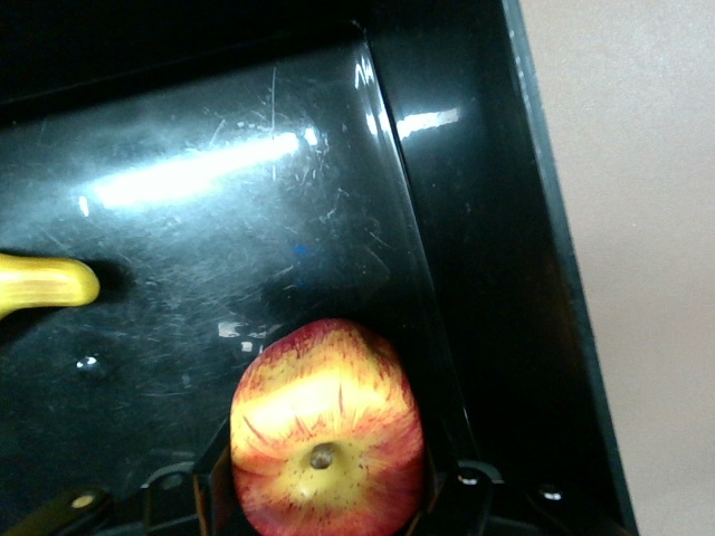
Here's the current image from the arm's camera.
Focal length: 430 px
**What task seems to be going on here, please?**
The gripper seems to be picking up or placing an item in a container.

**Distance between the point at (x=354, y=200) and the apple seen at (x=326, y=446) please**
The distance is about 10.0cm.

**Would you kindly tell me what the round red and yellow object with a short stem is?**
It is an apple, possibly an artificial one.

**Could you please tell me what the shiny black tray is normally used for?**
A tray like this is normally used for holding or carrying items.

